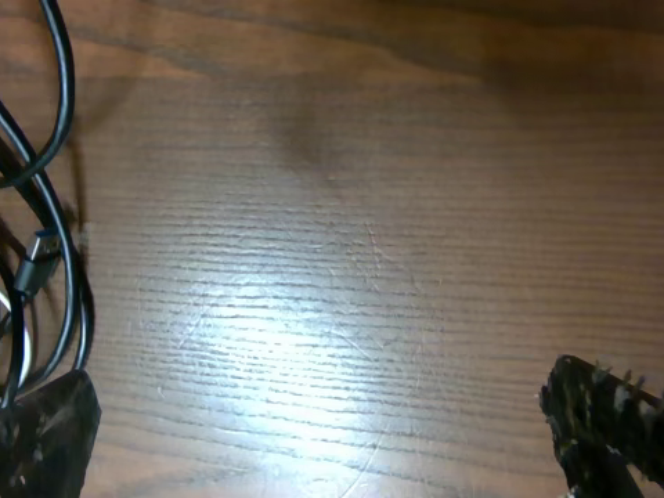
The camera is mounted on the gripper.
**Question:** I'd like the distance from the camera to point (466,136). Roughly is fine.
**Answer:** 17 cm

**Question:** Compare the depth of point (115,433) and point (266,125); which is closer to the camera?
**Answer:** point (266,125)

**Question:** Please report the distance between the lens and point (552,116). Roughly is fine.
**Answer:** 17 cm

